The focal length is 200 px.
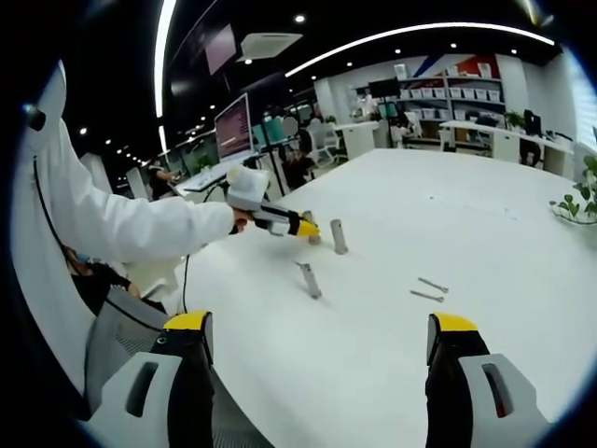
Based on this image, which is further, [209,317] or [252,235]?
[252,235]

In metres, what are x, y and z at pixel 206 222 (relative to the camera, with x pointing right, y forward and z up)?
(-0.171, 0.296, 0.011)

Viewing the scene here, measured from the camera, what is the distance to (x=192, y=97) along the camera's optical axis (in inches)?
127.87

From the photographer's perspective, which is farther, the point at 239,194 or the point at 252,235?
the point at 252,235

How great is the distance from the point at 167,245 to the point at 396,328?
0.349 m

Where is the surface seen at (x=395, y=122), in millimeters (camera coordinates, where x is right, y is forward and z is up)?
(1748, 3422, 2208)

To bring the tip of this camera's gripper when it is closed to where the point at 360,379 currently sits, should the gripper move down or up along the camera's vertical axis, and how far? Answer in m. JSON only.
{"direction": "down", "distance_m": 0.103}

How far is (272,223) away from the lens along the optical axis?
1.124 ft

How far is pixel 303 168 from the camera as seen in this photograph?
242.5 centimetres

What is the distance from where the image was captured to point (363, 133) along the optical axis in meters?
3.134

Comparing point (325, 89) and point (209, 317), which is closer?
point (209, 317)

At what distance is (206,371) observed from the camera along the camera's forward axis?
0.085 m

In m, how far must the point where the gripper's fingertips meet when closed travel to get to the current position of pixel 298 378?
0.129

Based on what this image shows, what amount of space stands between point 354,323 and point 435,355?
0.489 feet

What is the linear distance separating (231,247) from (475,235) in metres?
0.569

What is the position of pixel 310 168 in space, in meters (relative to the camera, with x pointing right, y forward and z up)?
(-0.004, 2.448, 0.776)

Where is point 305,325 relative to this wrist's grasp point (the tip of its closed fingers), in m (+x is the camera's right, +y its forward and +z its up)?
(-0.011, 0.128, -0.071)

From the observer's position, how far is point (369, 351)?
7.71 inches

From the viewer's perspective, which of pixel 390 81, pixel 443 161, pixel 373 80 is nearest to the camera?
pixel 443 161

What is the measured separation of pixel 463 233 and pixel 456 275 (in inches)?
4.71

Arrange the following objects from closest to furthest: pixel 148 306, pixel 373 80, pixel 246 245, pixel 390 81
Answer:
pixel 148 306 → pixel 246 245 → pixel 390 81 → pixel 373 80

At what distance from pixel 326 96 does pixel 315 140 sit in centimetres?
373.6

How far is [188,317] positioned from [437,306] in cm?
28.3

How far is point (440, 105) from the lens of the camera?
3.251 metres

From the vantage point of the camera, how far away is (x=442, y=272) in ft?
0.845

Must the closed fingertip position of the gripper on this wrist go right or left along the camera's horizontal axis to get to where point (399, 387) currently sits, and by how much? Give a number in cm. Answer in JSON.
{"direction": "right", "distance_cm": 9.0}

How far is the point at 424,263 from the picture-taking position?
28.5 centimetres
